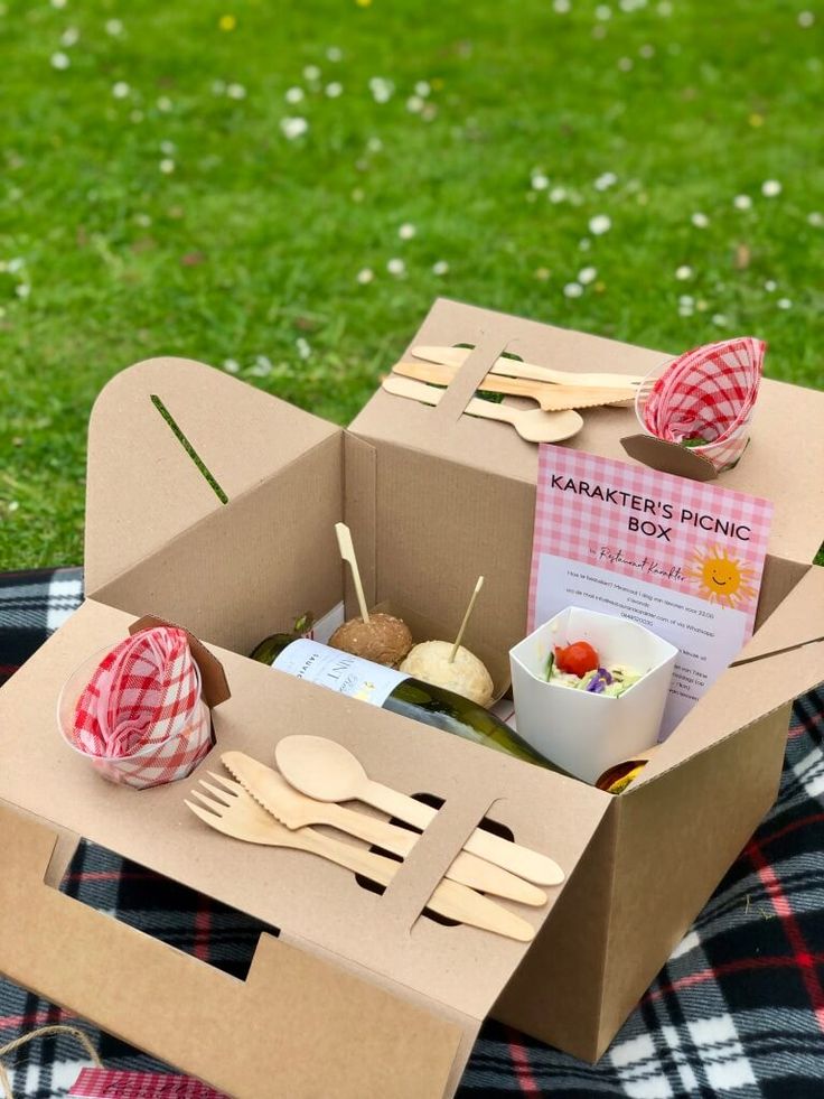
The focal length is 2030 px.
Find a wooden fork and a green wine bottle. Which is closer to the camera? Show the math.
Wooden fork: pixel (356, 859), depth ≈ 85.5 cm
Green wine bottle: pixel (393, 694), depth ≈ 104.9 cm
Comparison: 85.5 < 104.9
Closer to the camera: wooden fork
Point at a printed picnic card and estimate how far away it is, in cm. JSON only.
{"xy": [651, 559], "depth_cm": 107.1}
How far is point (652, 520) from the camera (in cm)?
105.8
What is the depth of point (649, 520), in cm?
105.8
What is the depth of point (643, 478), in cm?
105.0
